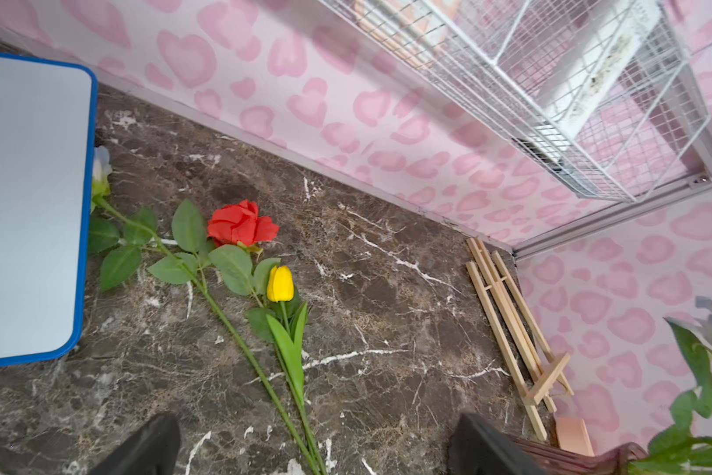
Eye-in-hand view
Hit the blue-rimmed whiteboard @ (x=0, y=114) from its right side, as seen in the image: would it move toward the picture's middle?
No.
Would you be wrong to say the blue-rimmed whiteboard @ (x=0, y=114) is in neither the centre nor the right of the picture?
No.
